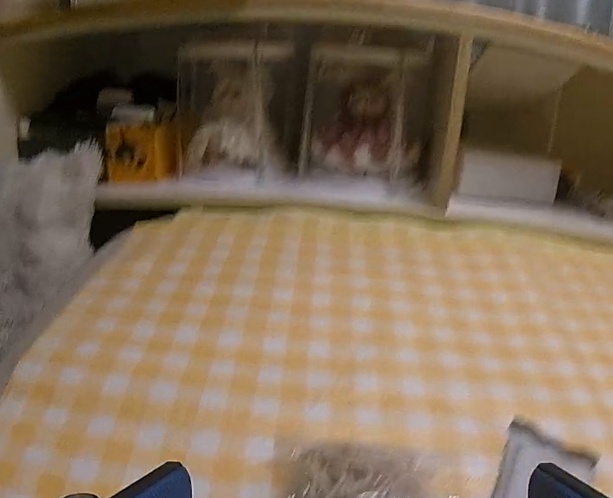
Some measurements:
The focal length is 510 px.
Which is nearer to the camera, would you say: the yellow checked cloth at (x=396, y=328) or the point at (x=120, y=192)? the yellow checked cloth at (x=396, y=328)
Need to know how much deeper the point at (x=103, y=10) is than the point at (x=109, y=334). 18.5 centimetres
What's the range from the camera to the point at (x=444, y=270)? 57.8 centimetres
